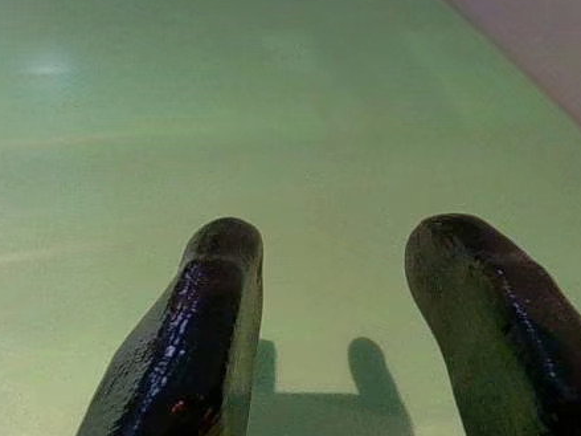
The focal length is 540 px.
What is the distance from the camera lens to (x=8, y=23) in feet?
1.084

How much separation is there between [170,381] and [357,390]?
139 mm

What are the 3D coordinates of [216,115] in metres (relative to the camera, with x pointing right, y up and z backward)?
(-0.039, 0.054, -0.287)

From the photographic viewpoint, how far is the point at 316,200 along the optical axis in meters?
0.251

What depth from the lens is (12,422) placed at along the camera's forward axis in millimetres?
167

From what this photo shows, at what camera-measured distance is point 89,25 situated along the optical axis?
0.340 metres

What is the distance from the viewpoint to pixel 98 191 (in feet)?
0.782

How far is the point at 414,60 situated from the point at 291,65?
8.8cm

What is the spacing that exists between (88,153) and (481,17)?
0.313 m

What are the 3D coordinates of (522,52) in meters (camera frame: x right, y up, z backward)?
(0.164, 0.117, -0.373)

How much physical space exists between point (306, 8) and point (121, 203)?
0.769ft

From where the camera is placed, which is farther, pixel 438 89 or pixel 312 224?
pixel 438 89

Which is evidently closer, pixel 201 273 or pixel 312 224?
pixel 201 273

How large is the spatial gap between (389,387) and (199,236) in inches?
4.80

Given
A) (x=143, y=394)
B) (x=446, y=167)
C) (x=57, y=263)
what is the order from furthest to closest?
(x=446, y=167), (x=57, y=263), (x=143, y=394)

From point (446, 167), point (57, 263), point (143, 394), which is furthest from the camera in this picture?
point (446, 167)

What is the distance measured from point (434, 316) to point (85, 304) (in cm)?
14.5

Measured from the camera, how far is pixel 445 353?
9.1cm

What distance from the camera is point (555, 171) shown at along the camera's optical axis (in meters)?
0.292

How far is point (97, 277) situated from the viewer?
207 mm

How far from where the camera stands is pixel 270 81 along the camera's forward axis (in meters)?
0.318

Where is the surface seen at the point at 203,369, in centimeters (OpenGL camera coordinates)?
(-1.0, -1.7, -6.2)

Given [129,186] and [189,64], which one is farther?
[189,64]
